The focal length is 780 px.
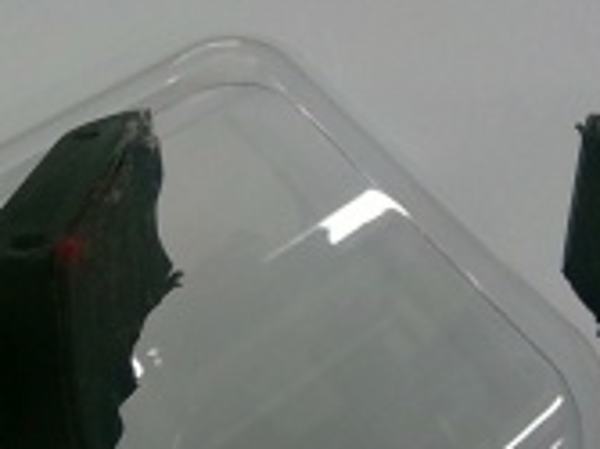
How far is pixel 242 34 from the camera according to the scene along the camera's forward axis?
22.0 cm

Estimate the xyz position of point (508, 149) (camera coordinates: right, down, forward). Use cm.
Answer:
(5.4, -2.0, 20.3)

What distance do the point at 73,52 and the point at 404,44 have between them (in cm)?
9.4

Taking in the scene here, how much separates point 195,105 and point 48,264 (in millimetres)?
141

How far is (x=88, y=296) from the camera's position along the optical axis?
3.00 inches

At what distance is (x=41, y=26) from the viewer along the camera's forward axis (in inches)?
8.63

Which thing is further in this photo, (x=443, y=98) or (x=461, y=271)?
(x=443, y=98)

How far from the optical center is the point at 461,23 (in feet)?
0.74

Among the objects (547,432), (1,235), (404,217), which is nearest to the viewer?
(1,235)

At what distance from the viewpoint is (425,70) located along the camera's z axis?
0.708 ft

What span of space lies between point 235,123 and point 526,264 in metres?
0.08

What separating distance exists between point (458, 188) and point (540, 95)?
4.1 cm

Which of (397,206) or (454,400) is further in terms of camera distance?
(397,206)

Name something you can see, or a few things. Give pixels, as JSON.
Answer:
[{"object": "clear plastic lid", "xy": [325, 346]}]

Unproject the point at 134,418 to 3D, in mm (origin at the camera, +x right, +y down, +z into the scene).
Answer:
(-34, 40, 165)

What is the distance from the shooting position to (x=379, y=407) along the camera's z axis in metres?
0.17

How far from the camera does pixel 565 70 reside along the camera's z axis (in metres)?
0.22

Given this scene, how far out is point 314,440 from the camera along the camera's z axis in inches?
6.46
